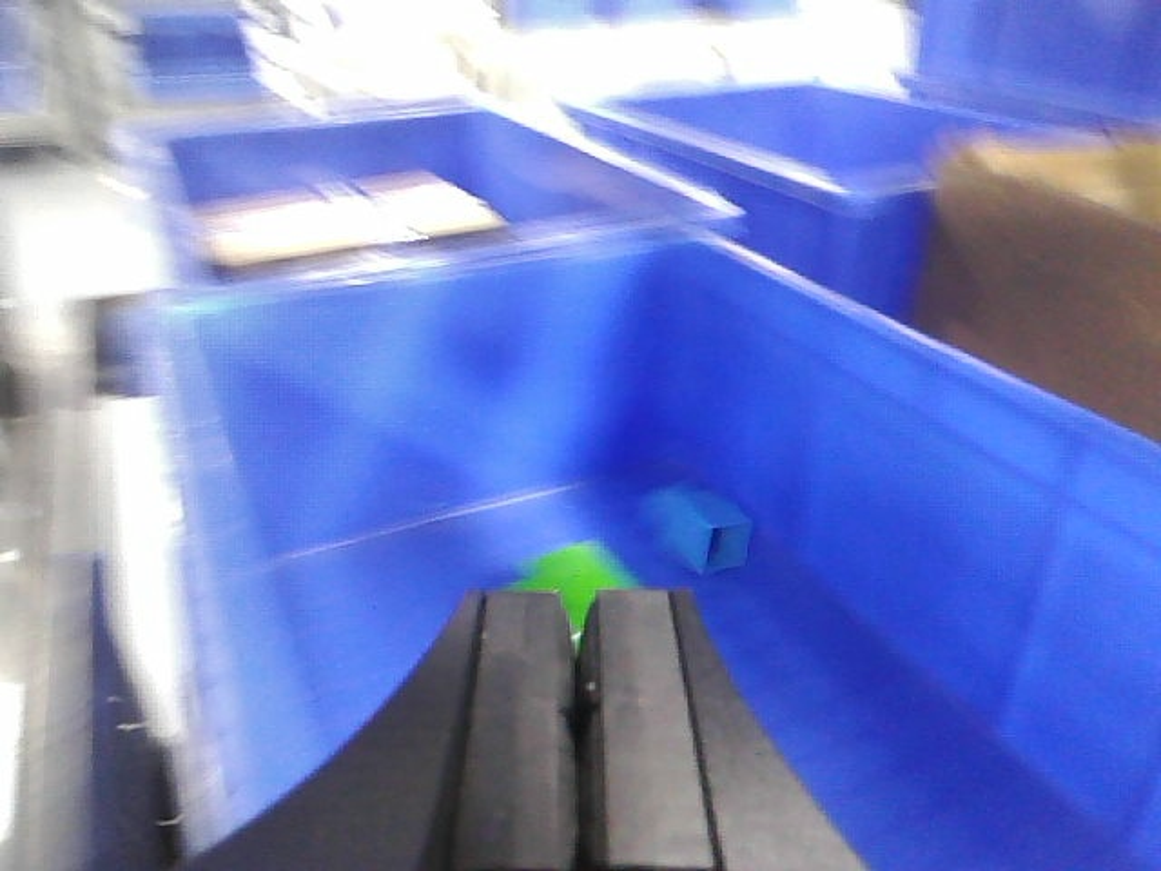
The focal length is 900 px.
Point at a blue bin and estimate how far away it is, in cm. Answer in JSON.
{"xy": [871, 456], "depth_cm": 44.4}
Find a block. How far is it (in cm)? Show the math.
Position in the image: (699, 527)
Edges: (677, 564), (712, 494)
Size in the image = √((712 − 677)² + (564 − 494)²) = 78 px
Actual size ≈ 4.8 cm
Distance = focal length × actual size / size in the image = 900 × 4.8 / 78 = 55.4 cm
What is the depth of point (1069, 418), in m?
0.352
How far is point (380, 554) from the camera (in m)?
0.524
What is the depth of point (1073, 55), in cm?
94.3
